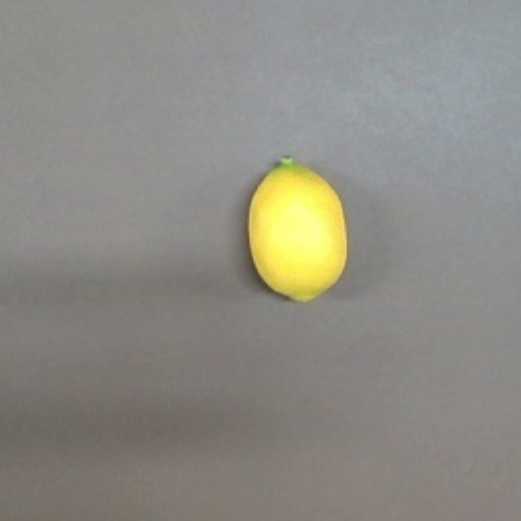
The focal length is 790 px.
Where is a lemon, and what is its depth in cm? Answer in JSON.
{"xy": [294, 211], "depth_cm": 49.0}
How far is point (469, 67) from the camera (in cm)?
51.4
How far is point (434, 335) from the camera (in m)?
0.561
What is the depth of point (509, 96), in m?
0.518
